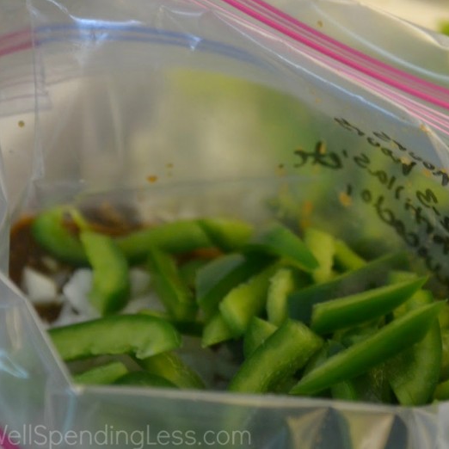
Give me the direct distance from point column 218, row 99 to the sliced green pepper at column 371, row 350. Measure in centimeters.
Approximately 10.2 cm.

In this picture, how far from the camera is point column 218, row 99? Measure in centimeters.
Approximately 46.6 cm.

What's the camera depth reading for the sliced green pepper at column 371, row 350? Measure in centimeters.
Approximately 43.0 cm.

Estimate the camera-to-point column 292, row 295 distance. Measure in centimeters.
Approximately 45.7 cm.

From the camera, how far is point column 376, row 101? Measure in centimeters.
Approximately 41.3 cm.

